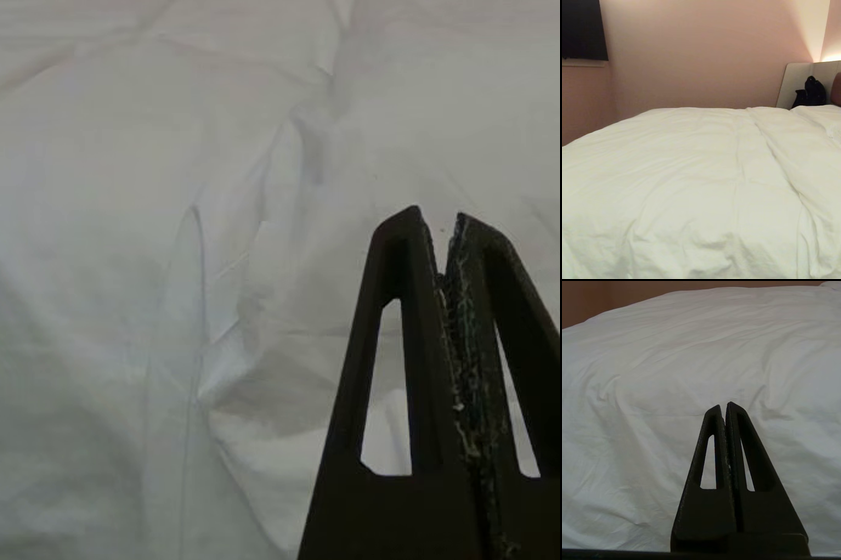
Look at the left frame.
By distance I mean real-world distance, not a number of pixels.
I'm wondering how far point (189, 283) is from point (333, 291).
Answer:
8.5 centimetres
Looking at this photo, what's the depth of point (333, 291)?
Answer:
33.8 centimetres
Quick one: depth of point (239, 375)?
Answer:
34.9 centimetres
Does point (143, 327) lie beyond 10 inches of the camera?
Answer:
yes
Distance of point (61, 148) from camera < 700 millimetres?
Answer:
yes
